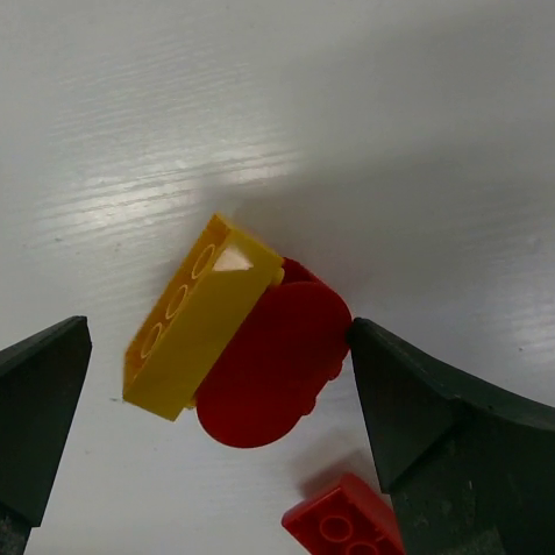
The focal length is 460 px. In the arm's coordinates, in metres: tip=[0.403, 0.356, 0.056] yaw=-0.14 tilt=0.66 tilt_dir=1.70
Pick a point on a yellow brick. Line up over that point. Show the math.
Yellow brick: at (229, 269)
Where the gripper would land: (217, 331)
Offset right in the picture ≈ 0.005 m
Offset up in the picture ≈ 0.023 m
Picture right, in the arm's axes = (cos(yaw), sin(yaw)) = (cos(-0.14), sin(-0.14)) = (0.990, -0.140)
Picture up, in the arm's axes = (-sin(yaw), cos(yaw)) = (0.140, 0.990)
Move = offset right · picture right + offset up · picture up = 0.005 · (0.990, -0.140) + 0.023 · (0.140, 0.990) = (0.008, 0.022) m
New position = tip + move = (0.403, 0.356) + (0.008, 0.022) = (0.411, 0.378) m
Distance to move = √(0.008² + 0.022²) = 0.023 m
Already lined up (within 0.02 m)? 0.023 ≥ 0.02, so no
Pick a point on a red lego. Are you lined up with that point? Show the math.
Red lego: at (346, 520)
Where the gripper would land: (217, 331)
Offset right in the picture ≈ 0.046 m
Offset up in the picture ≈ -0.083 m
Picture right, in the arm's axes = (cos(yaw), sin(yaw)) = (cos(-0.14), sin(-0.14)) = (0.990, -0.140)
Picture up, in the arm's axes = (-sin(yaw), cos(yaw)) = (0.140, 0.990)
Move = offset right · picture right + offset up · picture up = 0.046 · (0.990, -0.140) + (-0.083) · (0.140, 0.990) = (0.034, -0.089) m
New position = tip + move = (0.403, 0.356) + (0.034, -0.089) = (0.437, 0.267) m
Distance to move = √(0.034² + (-0.089)²) = 0.095 m
Lined up (within 0.02 m)? 0.095 ≥ 0.02, so no
